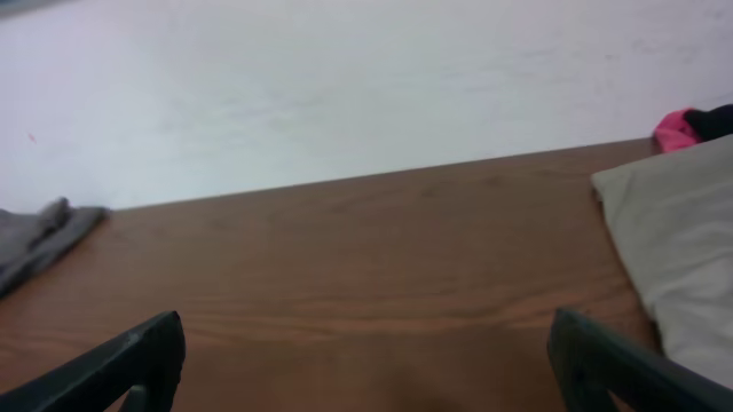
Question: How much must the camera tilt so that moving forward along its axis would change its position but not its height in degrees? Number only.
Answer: 30

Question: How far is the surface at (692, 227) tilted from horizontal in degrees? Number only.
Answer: 19

